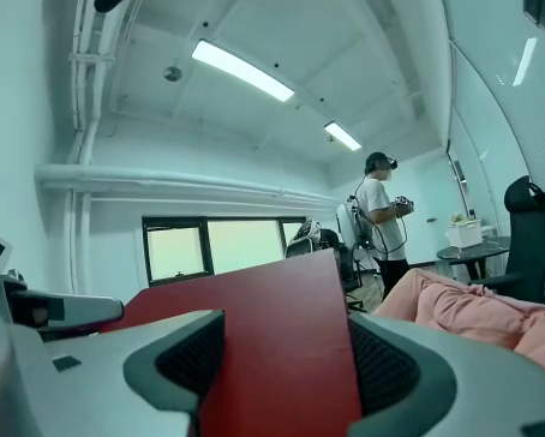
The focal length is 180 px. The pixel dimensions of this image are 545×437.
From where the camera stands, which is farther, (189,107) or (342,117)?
(342,117)

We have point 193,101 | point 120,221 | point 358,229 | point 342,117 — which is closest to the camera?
point 358,229

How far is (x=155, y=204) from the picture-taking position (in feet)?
7.06

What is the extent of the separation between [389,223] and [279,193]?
196.9 centimetres

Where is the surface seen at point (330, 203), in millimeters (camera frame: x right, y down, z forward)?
(1412, -374, 4259)

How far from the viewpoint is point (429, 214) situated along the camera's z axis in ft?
9.99

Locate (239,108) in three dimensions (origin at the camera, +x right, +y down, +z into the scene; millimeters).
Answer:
(-530, -1715, 2599)

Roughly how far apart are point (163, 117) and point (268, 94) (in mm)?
1550

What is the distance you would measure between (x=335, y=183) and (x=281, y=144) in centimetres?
192.5

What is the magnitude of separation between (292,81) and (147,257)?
10.333ft

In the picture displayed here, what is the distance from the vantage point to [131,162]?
1868 mm

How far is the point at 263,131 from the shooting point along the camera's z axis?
322.6cm

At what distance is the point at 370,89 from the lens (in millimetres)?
2492

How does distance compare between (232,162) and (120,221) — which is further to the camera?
(232,162)

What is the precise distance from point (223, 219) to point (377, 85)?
3489 millimetres

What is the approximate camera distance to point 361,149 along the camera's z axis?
4143 millimetres

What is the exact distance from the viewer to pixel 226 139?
294.5 centimetres

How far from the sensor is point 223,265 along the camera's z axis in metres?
2.82

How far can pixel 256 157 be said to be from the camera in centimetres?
332.0

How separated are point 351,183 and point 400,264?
3607 mm

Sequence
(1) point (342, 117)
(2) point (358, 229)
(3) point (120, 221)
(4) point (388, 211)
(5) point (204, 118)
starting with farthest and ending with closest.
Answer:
(1) point (342, 117), (5) point (204, 118), (3) point (120, 221), (2) point (358, 229), (4) point (388, 211)

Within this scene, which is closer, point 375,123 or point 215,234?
point 215,234

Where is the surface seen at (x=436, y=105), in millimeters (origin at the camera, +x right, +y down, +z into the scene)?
(2603, -1898, 2010)
